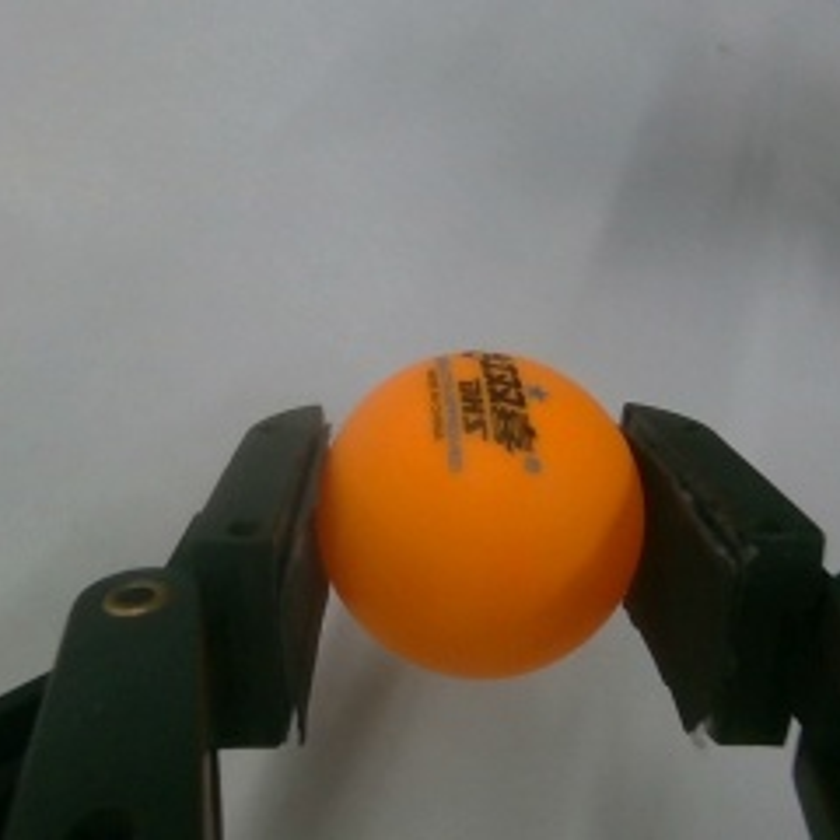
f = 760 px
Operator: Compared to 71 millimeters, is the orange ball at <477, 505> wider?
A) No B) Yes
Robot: A
